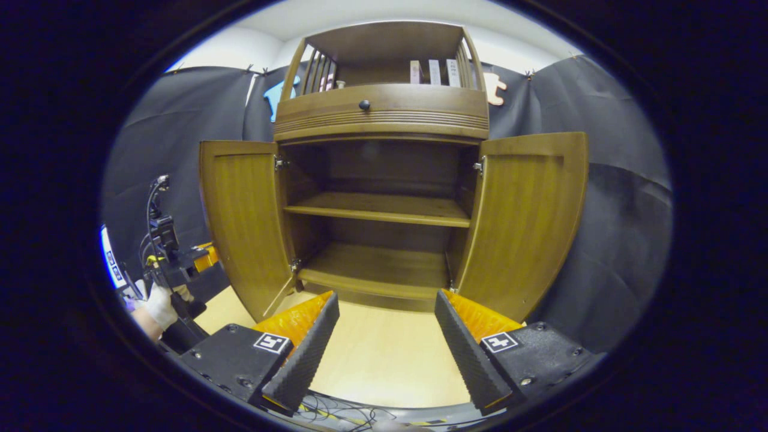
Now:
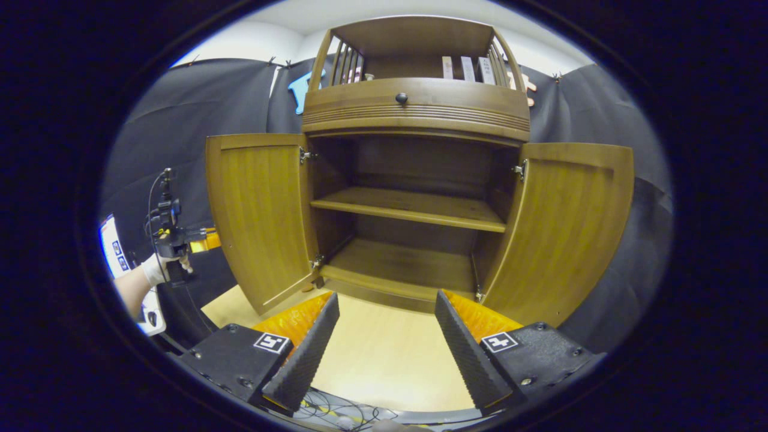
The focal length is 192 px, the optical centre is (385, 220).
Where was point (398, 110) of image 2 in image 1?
[361, 116]
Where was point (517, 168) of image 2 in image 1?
[477, 165]
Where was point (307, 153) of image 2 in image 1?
[280, 161]
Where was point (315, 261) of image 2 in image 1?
[293, 265]
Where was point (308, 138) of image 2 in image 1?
[280, 146]
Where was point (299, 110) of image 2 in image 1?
[273, 119]
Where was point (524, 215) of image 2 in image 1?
[485, 209]
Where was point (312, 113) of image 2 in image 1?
[283, 122]
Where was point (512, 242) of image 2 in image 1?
[476, 236]
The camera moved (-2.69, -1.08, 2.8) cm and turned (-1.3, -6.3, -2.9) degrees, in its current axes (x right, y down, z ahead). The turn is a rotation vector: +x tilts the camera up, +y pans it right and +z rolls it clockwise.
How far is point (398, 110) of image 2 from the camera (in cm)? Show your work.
Same point in image 1: (361, 116)
Lens distortion: too large to triangulate
Depth ≈ 35.5 cm
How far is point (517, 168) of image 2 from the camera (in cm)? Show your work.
Same point in image 1: (477, 165)
Lens distortion: too large to triangulate
Depth ≈ 33.0 cm
